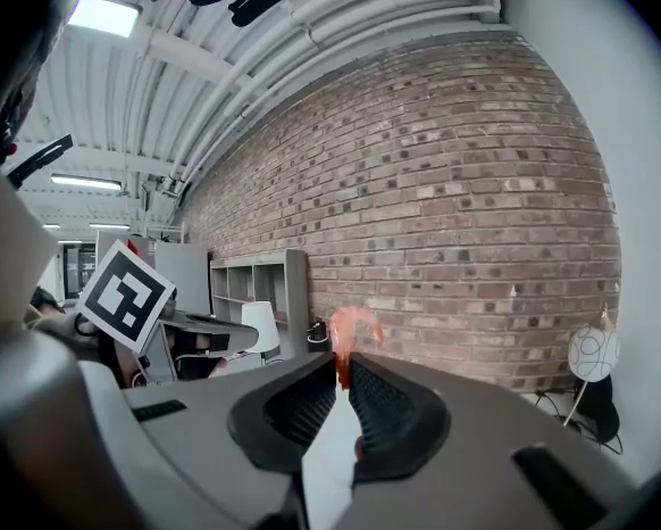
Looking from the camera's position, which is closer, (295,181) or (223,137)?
(295,181)

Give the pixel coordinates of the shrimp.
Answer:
(352, 325)

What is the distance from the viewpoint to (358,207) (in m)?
0.697

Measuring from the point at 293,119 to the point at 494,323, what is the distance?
1.490 m

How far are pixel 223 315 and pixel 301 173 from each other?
1195 millimetres

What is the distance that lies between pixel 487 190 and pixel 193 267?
2.056 metres

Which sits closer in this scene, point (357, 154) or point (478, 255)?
point (478, 255)

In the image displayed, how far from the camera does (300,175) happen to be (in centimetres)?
88.4

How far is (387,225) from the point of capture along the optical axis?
0.628 m

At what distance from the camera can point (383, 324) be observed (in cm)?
64.0

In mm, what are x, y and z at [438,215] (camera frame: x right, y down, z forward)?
(373, -175, 523)

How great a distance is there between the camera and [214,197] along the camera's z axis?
1.618 m

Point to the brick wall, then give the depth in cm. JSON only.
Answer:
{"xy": [485, 208], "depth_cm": 43.3}

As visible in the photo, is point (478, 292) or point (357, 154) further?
point (357, 154)

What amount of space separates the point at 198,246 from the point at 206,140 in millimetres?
1016

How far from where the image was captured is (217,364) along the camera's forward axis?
17.4 centimetres

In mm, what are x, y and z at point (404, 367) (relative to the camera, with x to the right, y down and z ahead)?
(39, 55, 79)

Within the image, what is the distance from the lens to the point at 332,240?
2.531 feet

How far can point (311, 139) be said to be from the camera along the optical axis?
84.7 cm
